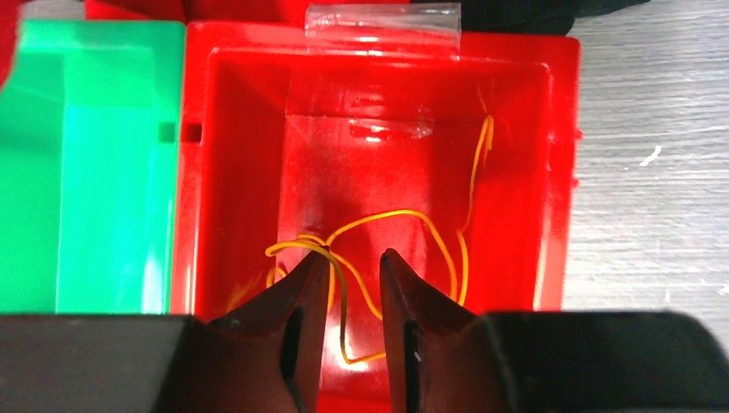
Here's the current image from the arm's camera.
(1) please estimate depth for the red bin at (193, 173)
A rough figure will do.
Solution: about 11 centimeters
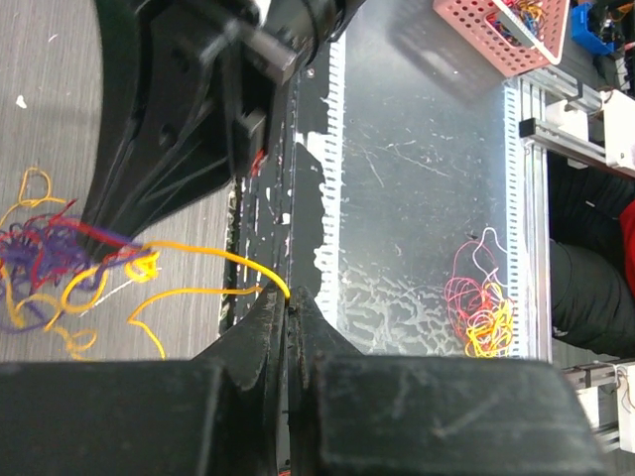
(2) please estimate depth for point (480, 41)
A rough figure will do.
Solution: about 67 centimeters
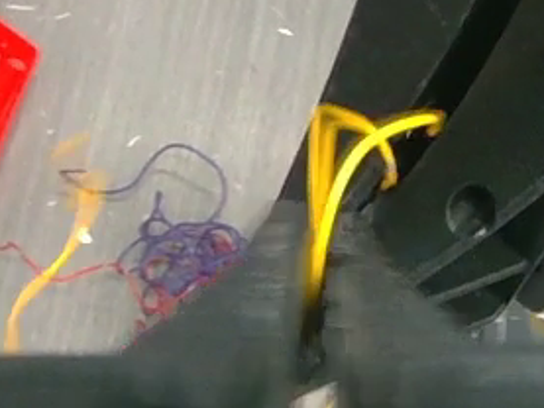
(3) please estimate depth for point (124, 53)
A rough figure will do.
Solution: about 55 centimeters
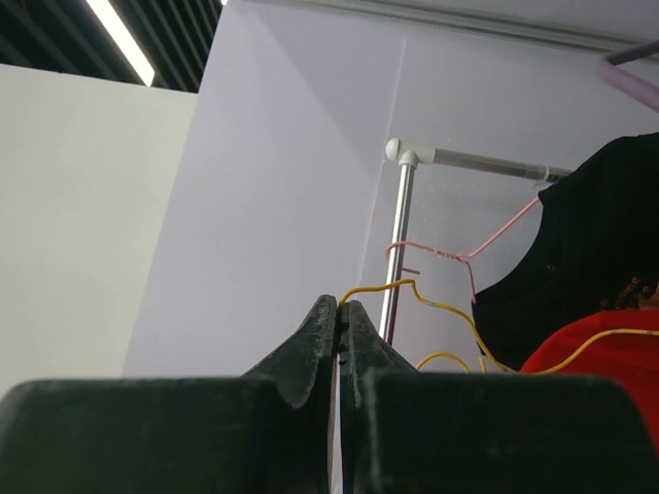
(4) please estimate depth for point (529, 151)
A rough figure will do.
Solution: about 78 centimeters
